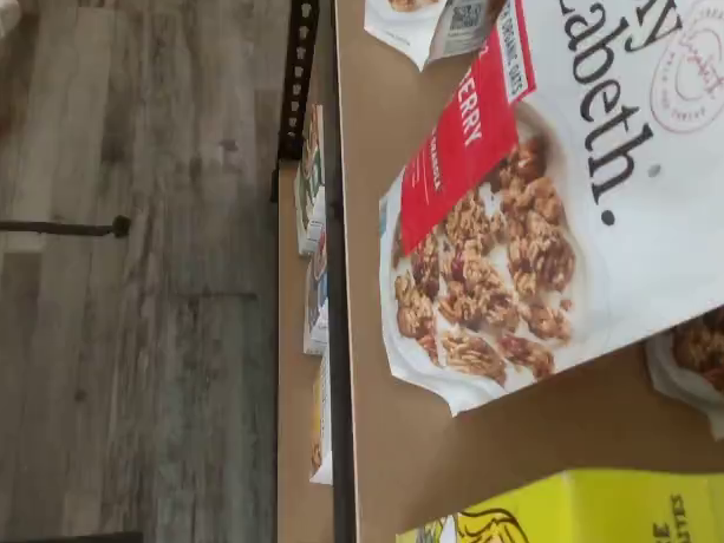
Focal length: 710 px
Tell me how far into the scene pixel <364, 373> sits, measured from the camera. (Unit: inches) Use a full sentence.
From the viewpoint of this photo, pixel <364, 373> is 12.9 inches away.
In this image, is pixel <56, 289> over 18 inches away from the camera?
yep
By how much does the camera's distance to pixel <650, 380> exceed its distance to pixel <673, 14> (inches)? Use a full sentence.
The offset in depth of pixel <650, 380> relative to pixel <673, 14> is 6.0 inches.
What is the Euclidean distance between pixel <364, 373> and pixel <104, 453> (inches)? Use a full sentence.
A straight line from pixel <364, 373> to pixel <104, 453> would be 30.4 inches long.
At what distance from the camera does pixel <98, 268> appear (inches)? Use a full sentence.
From where the picture was taken, pixel <98, 268> is about 43.5 inches away.
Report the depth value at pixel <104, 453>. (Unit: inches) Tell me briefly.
The distance between the lens and pixel <104, 453> is 38.8 inches.
